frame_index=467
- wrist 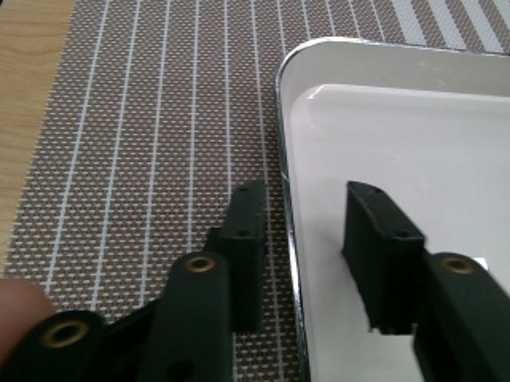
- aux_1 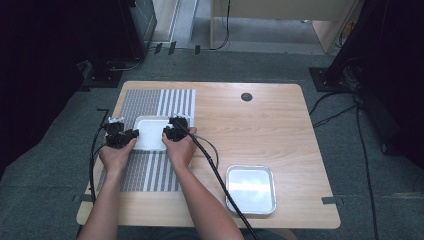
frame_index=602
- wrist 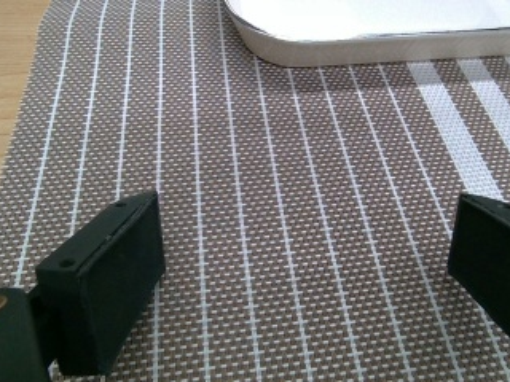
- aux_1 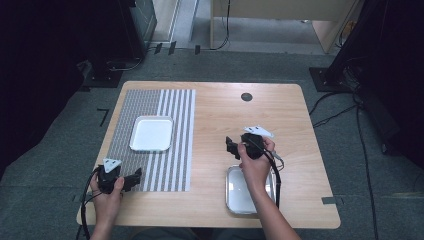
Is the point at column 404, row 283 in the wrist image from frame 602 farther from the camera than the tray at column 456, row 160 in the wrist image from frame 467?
no

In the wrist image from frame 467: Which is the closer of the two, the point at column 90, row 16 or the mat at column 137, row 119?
mat at column 137, row 119

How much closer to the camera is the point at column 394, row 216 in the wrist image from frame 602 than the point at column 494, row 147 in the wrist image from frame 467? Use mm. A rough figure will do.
28

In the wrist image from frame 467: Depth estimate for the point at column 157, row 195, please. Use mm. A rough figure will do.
114

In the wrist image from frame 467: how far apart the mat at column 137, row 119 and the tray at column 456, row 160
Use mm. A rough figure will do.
120

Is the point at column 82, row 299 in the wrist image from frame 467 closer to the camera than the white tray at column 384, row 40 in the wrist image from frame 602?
yes

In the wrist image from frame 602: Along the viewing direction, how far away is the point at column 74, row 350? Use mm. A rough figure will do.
64

